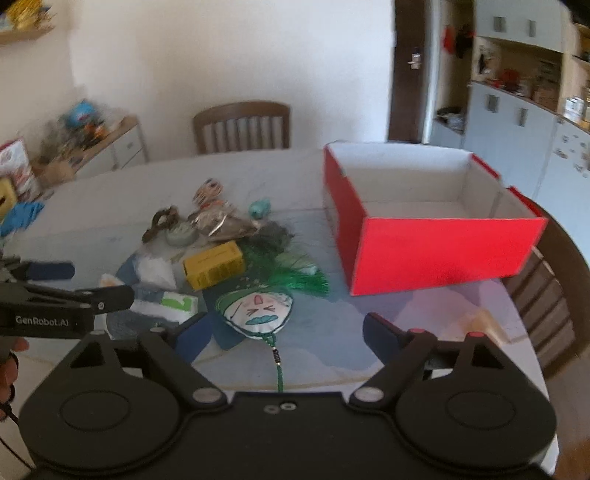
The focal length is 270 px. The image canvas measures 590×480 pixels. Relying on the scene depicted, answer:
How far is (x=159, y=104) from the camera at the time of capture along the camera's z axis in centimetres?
109.0

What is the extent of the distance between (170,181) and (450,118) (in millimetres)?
2719

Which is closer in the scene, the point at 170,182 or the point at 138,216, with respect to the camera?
the point at 138,216

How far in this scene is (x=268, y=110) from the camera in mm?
1101

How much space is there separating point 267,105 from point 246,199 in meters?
0.824

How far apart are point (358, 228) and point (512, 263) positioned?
0.255 m

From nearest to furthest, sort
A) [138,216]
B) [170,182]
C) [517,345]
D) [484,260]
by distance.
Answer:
[517,345] → [484,260] → [138,216] → [170,182]

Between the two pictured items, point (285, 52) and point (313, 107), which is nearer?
point (285, 52)

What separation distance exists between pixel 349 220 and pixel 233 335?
0.176 meters

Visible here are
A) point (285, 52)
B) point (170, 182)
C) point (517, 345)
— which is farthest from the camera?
point (285, 52)

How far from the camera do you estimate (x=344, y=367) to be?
0.250 metres

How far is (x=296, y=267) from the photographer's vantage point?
1.118ft

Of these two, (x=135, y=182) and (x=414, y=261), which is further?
(x=135, y=182)

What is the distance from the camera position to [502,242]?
264mm

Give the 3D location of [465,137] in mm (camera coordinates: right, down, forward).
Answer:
(1617, -1051, 1989)

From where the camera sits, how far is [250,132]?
1.197 metres

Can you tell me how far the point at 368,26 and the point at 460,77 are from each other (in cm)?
206.6

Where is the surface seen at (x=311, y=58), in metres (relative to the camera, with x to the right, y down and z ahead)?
(0.099, -0.883, 1.024)

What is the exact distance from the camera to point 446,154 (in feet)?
1.307

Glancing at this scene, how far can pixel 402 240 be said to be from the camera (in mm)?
256

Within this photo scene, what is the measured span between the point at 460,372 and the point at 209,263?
0.302m

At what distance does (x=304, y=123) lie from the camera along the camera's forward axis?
4.060ft

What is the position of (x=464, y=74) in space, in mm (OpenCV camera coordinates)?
(1887, -1919, 2056)
